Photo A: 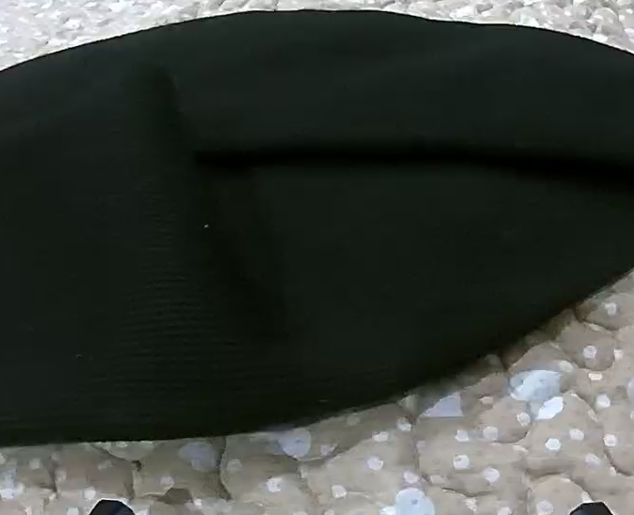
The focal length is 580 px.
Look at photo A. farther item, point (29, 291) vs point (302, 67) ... Point (302, 67)
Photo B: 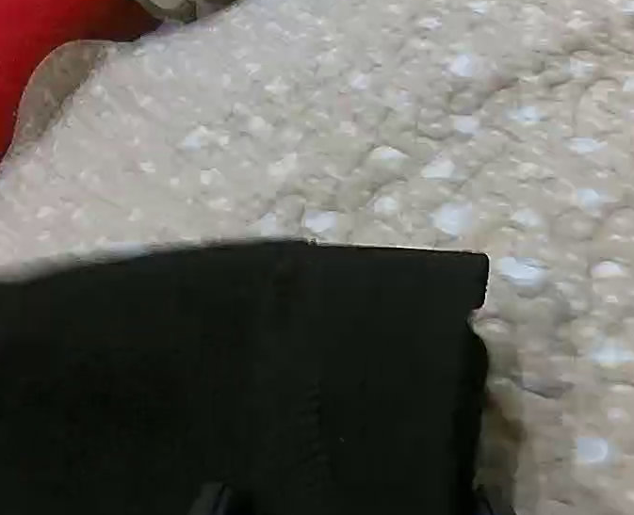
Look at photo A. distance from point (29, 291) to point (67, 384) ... 3.4 centimetres
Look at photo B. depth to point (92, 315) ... 16.1 centimetres
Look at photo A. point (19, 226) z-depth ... 15.9 centimetres
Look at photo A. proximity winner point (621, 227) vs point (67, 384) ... Point (67, 384)
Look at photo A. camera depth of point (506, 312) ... 14.2 centimetres
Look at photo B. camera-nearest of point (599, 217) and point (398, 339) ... Point (398, 339)
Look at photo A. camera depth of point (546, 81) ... 18.4 centimetres
